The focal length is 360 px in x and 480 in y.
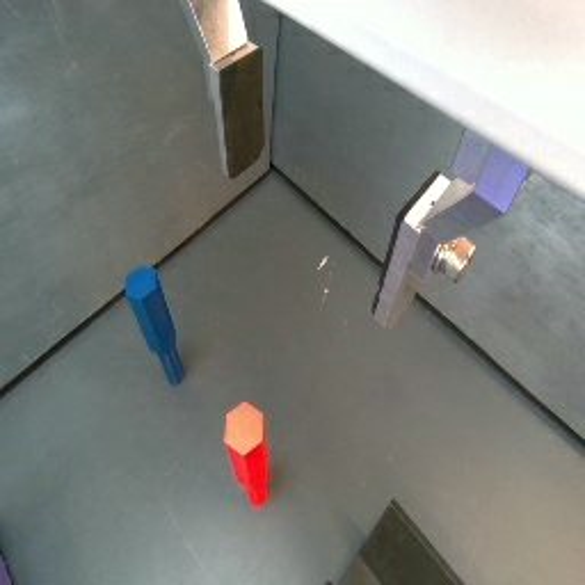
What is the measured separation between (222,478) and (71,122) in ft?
0.89

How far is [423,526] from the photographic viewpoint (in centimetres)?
26.2

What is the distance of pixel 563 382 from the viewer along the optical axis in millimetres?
290

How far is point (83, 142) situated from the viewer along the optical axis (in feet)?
1.08

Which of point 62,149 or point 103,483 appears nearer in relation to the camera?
point 103,483

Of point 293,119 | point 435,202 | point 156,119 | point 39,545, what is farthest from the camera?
point 293,119

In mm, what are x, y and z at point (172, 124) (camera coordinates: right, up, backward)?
(-118, 133, -371)

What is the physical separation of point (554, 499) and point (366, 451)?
14.3 cm

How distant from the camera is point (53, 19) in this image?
0.31 meters

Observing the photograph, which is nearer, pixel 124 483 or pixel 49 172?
pixel 124 483

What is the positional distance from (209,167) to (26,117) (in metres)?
0.17

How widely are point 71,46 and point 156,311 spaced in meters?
0.22

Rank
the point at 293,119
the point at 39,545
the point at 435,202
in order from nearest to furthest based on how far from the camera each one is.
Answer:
1. the point at 435,202
2. the point at 39,545
3. the point at 293,119

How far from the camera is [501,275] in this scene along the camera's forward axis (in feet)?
1.03

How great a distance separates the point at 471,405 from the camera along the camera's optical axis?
1.002ft

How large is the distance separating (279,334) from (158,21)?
268mm

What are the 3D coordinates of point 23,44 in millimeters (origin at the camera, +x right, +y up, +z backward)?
(-223, 161, -303)

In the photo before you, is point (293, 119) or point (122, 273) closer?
point (122, 273)

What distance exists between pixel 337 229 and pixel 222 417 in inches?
7.80

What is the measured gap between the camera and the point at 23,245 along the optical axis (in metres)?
0.31

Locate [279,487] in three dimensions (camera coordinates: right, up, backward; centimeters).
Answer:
(-0.4, -11.1, -27.5)

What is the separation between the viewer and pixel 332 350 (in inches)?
12.99

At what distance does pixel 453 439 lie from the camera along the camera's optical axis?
0.29 meters
